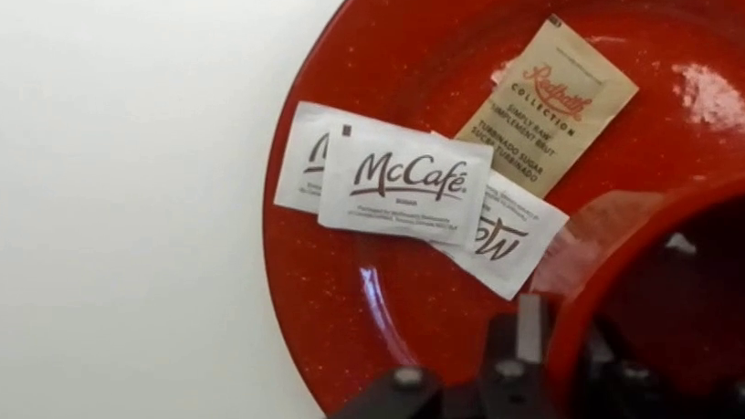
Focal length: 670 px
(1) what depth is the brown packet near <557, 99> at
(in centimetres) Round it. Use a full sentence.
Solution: The camera sees the brown packet near <557, 99> at a depth of 25 centimetres.
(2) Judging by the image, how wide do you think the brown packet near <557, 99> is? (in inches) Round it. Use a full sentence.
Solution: The real width of the brown packet near <557, 99> is roughly 2 inches.
